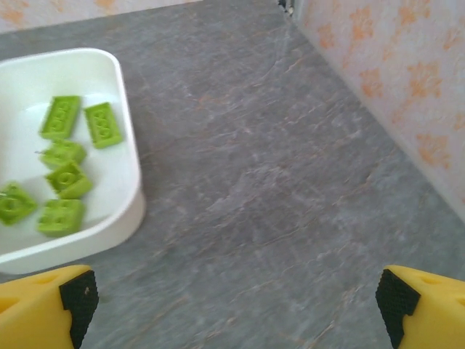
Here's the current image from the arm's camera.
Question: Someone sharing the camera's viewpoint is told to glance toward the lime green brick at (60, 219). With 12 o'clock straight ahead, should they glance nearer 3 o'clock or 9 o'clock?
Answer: 9 o'clock

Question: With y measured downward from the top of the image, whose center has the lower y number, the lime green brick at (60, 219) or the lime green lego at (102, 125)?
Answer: the lime green lego

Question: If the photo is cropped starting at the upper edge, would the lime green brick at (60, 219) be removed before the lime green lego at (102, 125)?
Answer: no

